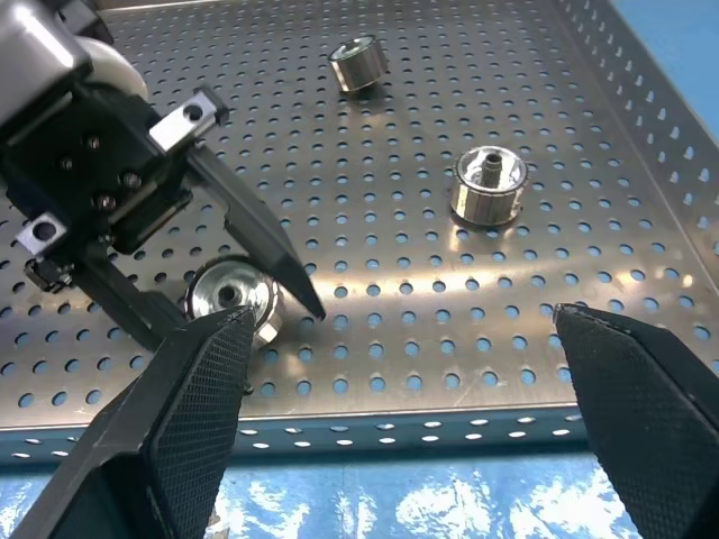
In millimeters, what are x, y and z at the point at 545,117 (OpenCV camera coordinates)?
(126, -102, 293)

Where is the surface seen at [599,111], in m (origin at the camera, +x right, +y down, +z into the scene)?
(0.158, -0.103, 0.285)

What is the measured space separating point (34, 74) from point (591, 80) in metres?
0.316

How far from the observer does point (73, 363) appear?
21.4cm

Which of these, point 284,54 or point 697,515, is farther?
point 284,54

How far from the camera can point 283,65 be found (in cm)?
35.4

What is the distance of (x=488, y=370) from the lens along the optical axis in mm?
191

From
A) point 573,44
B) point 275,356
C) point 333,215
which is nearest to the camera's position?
point 275,356

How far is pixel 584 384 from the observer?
0.301 feet

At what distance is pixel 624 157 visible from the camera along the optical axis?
261 millimetres

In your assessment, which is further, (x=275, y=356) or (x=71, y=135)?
(x=275, y=356)

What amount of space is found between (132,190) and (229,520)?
133 millimetres

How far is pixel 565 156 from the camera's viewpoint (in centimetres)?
26.9

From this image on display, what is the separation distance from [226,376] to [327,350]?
0.388 ft

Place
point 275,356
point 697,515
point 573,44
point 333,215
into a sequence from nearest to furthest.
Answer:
1. point 697,515
2. point 275,356
3. point 333,215
4. point 573,44

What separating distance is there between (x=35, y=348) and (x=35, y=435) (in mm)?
46

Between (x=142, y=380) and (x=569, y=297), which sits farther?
(x=569, y=297)

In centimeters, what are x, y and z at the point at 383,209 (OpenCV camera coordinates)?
(1.6, -3.5, 25.4)

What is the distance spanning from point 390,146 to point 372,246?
8.3 cm

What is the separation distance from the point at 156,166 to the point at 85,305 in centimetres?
12.7

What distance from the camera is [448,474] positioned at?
18.3cm

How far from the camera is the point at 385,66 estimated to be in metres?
0.308

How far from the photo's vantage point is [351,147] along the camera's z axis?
28.9cm
